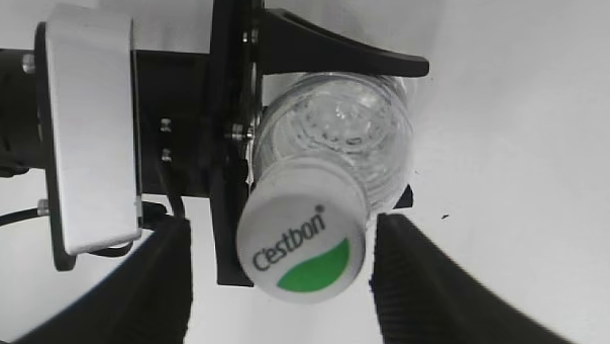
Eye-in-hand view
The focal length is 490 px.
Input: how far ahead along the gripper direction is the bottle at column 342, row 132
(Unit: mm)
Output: In the gripper's forward direction, the gap from the tips to the bottle at column 342, row 132 measures 64 mm.
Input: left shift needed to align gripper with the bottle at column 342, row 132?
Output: no
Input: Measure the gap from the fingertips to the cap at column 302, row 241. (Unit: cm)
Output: The distance from the fingertips to the cap at column 302, row 241 is 0.6 cm.
